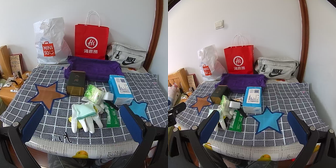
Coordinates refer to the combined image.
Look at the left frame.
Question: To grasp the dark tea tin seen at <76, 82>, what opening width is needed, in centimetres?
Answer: about 7.7 centimetres

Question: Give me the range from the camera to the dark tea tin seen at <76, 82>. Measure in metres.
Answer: about 0.397 metres

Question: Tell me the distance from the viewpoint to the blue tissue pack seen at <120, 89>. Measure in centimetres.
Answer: about 38.4 centimetres

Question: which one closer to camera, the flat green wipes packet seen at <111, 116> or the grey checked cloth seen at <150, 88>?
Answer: the flat green wipes packet

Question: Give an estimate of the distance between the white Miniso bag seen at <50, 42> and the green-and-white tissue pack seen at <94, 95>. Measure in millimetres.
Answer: about 400 millimetres

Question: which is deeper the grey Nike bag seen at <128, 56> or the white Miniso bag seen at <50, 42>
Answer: the grey Nike bag

